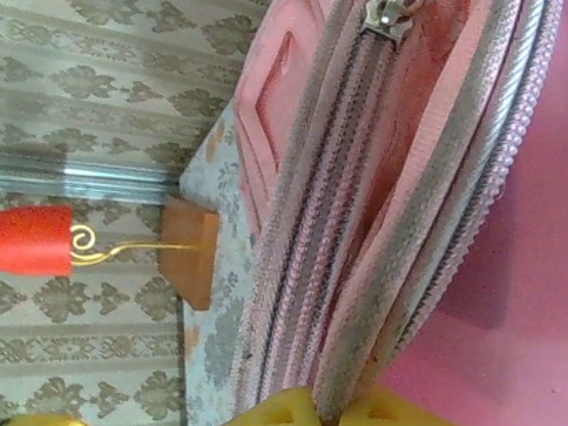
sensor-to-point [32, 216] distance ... 24.0 in
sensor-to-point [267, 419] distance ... 3.1 in
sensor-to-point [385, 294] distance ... 3.1 in
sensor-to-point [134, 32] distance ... 22.6 in
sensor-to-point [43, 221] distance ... 23.9 in
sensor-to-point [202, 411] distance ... 26.0 in
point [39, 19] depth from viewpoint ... 21.5 in
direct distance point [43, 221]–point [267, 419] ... 23.2 in
